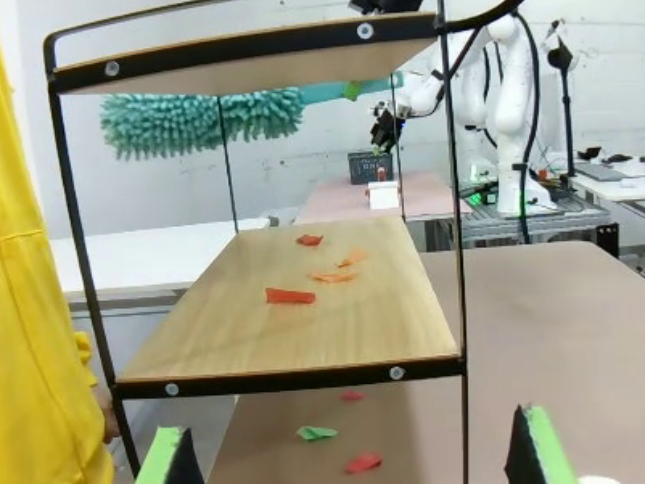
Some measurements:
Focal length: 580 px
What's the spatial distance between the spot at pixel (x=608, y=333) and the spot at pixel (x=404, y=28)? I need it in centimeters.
I'd say 55.4 centimeters.
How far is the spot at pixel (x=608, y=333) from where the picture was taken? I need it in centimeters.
I'd say 66.4 centimeters.
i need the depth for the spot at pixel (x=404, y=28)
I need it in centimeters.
Looks like 26.6 centimeters.
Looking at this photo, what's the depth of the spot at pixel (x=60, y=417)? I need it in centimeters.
Estimated at 54.8 centimeters.
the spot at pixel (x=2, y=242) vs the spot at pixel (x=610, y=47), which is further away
Farther: the spot at pixel (x=610, y=47)
